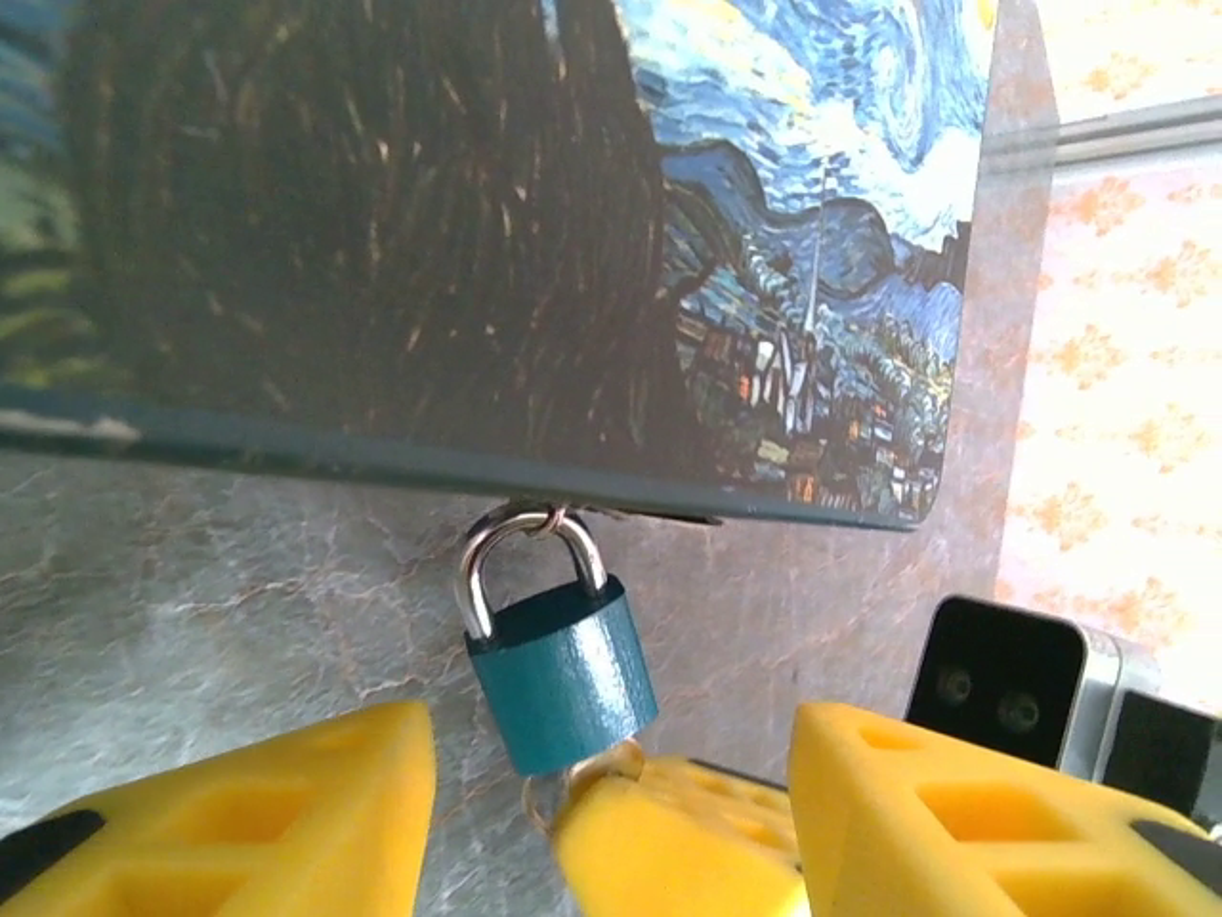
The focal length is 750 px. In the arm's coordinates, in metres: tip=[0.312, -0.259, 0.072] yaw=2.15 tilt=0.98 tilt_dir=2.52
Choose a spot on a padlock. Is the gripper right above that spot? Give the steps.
Padlock: at (564, 673)
Going straight down, the gripper lands at: (468, 686)
Gap right in the image: about 0.009 m
Gap up in the image: about 0.001 m
Image right, in the arm's axes = (cos(yaw), sin(yaw)) = (cos(2.15), sin(2.15)) = (-0.547, 0.837)
Image up, in the arm's axes = (-sin(yaw), cos(yaw)) = (-0.837, -0.547)
Move = gap right * image right + gap up * image up = 0.009 * (-0.547, 0.837) + 0.001 * (-0.837, -0.547) = (-0.006, 0.007) m
New position = tip + move = (0.312, -0.259) + (-0.006, 0.007) = (0.306, -0.252) m
Length of the move = sqrt((-0.006)^2 + 0.007^2) = 0.009 m
Lined up (within 0.02 m)? 0.009 < 0.02, so yes
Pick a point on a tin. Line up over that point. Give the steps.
Tin: at (575, 249)
Going straight down, the gripper lands at: (468, 686)
Gap right in the image: about -0.022 m, after correcting for the viewing angle (in raw pixels, the point is right of the landing spot)
Gap up in the image: about 0.056 m
Image right, in the arm's axes = (cos(yaw), sin(yaw)) = (cos(2.15), sin(2.15)) = (-0.547, 0.837)
Image up, in the arm's axes = (-sin(yaw), cos(yaw)) = (-0.837, -0.547)
Move = gap right * image right + gap up * image up = -0.022 * (-0.547, 0.837) + 0.056 * (-0.837, -0.547) = (-0.035, -0.049) m
New position = tip + move = (0.312, -0.259) + (-0.035, -0.049) = (0.277, -0.308) m
Length of the move = sqrt((-0.035)^2 + (-0.049)^2) = 0.060 m
Lined up before moving (within 0.02 m)? 0.060 >= 0.02, so no
